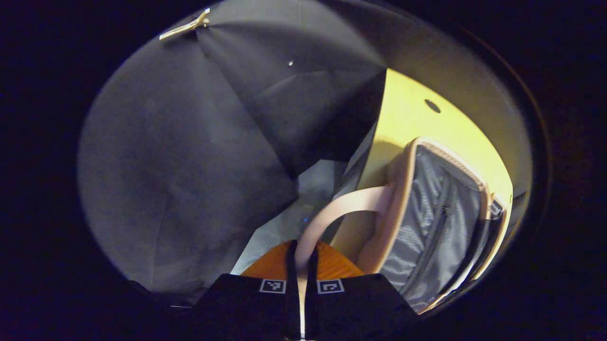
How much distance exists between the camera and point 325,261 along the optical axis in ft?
0.294

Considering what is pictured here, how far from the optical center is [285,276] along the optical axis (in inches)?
2.69

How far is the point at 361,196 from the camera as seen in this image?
0.385ft

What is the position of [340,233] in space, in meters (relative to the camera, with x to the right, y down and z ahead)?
(0.038, 0.070, 0.141)

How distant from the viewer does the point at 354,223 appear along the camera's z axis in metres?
0.142

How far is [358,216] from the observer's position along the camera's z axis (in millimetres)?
144

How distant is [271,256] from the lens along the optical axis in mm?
94

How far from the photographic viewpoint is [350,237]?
13.9 centimetres

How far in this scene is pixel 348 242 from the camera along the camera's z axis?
138mm

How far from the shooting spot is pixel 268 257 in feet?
0.305
